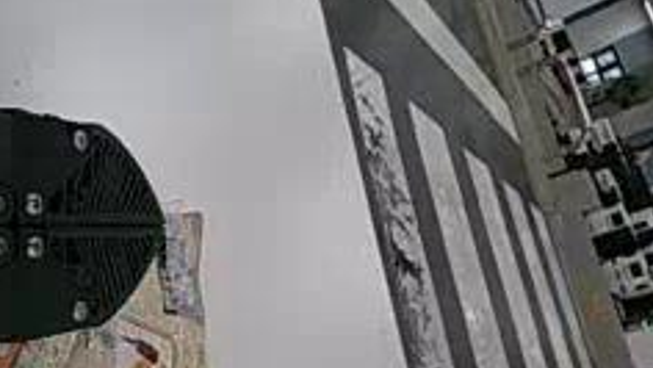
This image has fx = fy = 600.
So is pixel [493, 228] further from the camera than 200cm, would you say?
yep

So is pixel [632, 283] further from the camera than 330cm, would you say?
yep

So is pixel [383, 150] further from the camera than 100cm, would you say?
yep

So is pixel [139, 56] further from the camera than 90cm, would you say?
nope

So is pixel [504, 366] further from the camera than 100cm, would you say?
yep

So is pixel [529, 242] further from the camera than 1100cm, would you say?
nope

